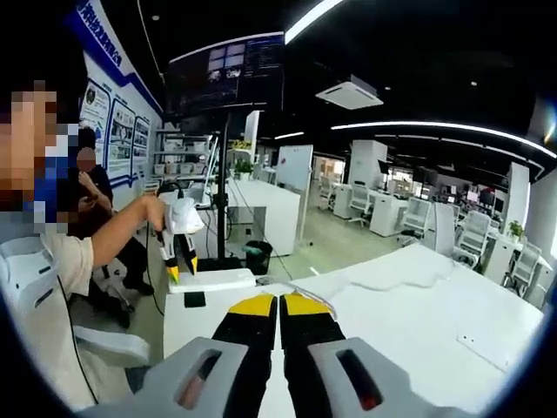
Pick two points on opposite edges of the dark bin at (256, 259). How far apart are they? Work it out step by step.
Actual size ≈ 21.6 cm
Edges: (246, 257), (269, 257)
Size in pixels = 269 - 246 = 23 px
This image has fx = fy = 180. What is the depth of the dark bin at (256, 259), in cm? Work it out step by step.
Distance = focal length × actual size / size in pixels = 180 × 21.6 / 23 = 169.0 cm
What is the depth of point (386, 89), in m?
2.121
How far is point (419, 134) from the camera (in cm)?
346.4
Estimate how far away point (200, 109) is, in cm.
63.9
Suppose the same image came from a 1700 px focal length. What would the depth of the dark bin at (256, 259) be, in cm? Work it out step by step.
Distance = focal length × actual size / size in pixels = 1700 × 21.6 / 23 = 1596.5 cm
